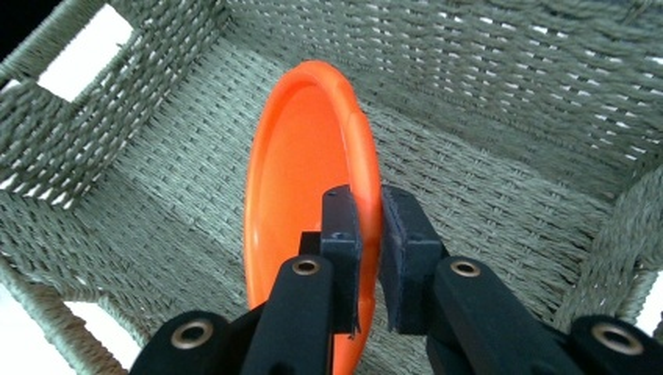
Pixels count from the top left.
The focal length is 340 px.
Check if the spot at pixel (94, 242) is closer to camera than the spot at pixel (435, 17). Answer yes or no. no
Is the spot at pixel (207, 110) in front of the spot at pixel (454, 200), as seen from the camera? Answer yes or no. no
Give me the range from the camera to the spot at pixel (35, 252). 20.6 centimeters
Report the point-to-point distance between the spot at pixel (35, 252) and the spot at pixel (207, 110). 17.6 centimeters
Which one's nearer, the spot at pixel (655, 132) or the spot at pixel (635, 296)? the spot at pixel (635, 296)
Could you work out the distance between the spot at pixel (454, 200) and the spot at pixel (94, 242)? 29.3 centimeters
